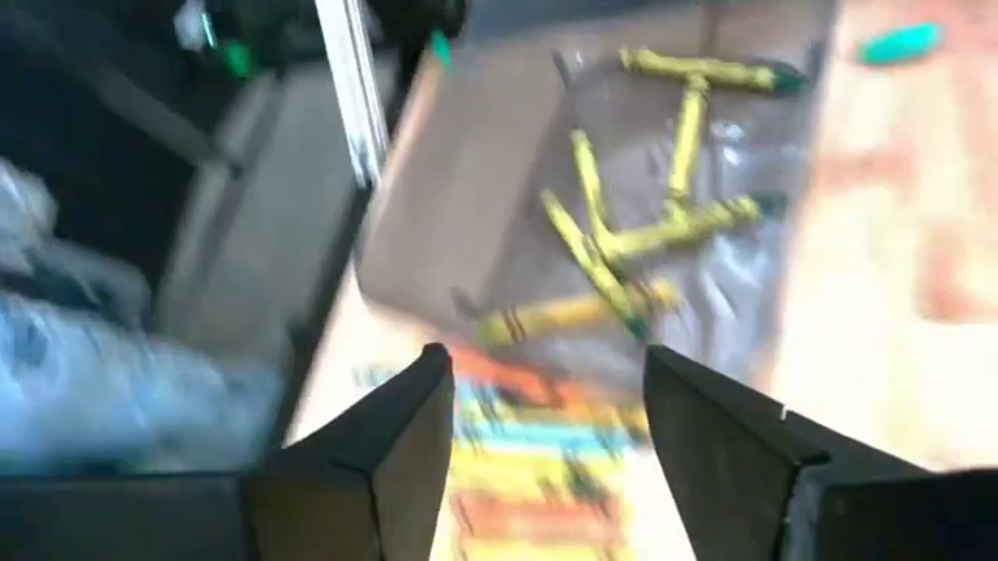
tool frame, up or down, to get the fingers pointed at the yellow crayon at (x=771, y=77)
up
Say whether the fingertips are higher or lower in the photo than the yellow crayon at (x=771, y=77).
lower
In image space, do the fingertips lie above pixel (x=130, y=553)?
yes
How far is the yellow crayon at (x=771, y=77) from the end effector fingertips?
21.0 centimeters
